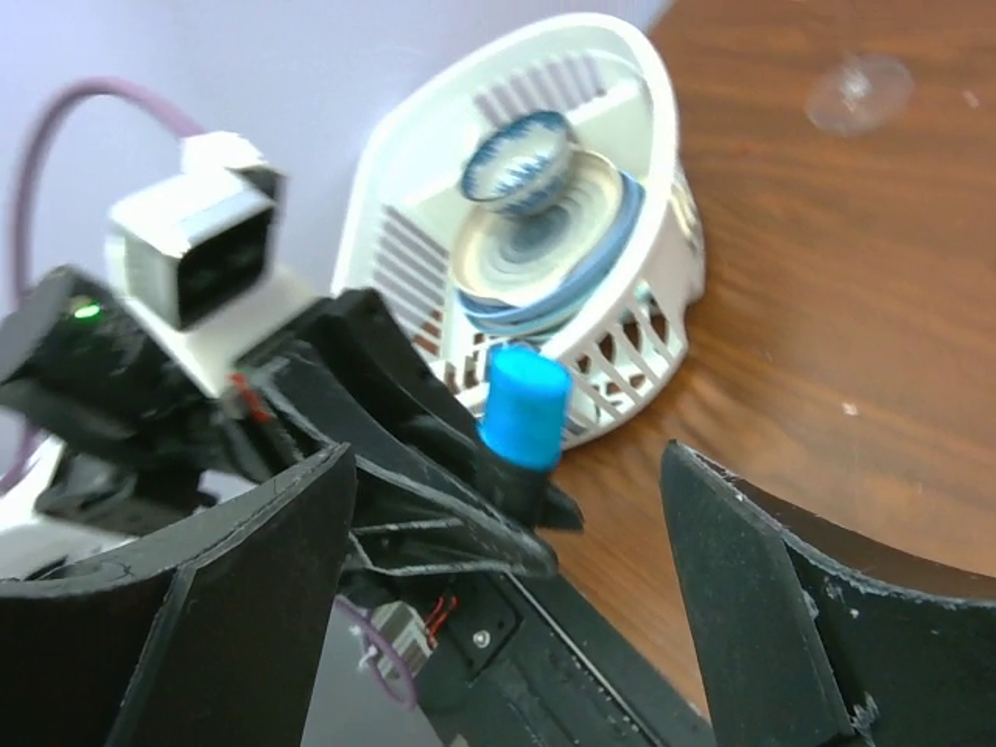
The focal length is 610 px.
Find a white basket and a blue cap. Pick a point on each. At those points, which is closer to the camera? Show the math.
White basket: pixel (585, 66), depth: about 57.5 cm
Blue cap: pixel (523, 424), depth: about 18.6 cm
Depths: 18.6 < 57.5
Answer: blue cap
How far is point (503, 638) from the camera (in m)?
0.489
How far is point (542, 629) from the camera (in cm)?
48.1
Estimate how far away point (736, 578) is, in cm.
9.8
